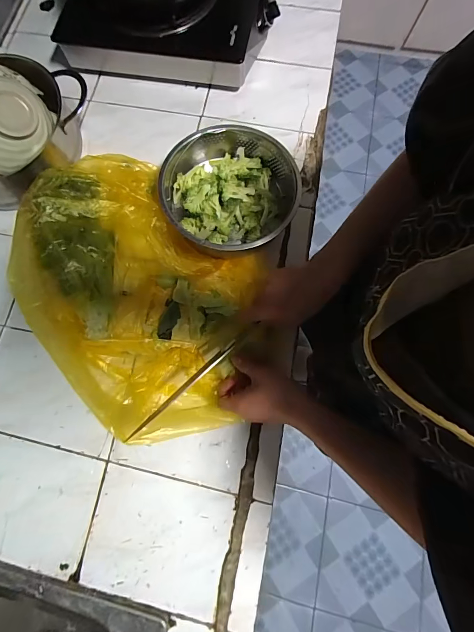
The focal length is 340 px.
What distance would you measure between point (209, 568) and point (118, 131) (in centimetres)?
70.5

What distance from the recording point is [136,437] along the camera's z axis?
0.437 m

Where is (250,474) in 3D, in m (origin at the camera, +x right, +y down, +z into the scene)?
(0.016, 0.214, 0.508)

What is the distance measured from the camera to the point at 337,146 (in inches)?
54.28

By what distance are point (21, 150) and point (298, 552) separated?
1283 millimetres

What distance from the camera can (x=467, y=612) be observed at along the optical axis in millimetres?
286

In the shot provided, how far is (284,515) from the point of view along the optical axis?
1.173 m

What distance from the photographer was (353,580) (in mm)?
1143

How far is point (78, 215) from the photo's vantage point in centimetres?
43.4

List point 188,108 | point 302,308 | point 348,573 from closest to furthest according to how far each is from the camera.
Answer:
point 302,308
point 188,108
point 348,573

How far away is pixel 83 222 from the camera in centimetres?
44.5

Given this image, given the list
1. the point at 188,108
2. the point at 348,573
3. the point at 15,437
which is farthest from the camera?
the point at 348,573

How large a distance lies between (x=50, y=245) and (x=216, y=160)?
311 mm

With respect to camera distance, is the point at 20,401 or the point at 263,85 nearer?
the point at 20,401

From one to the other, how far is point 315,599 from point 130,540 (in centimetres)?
90.9

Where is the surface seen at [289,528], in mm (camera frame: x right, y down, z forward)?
(157, 642, 1163)

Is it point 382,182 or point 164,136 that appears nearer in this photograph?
point 382,182

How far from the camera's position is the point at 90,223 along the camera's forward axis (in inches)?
17.79

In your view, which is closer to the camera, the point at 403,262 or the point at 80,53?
the point at 403,262

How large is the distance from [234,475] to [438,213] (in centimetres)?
41.6

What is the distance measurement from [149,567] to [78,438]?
19.1 cm

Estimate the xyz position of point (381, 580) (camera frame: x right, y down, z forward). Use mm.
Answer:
(414, 755, 1137)

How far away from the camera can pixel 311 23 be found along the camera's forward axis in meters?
0.623
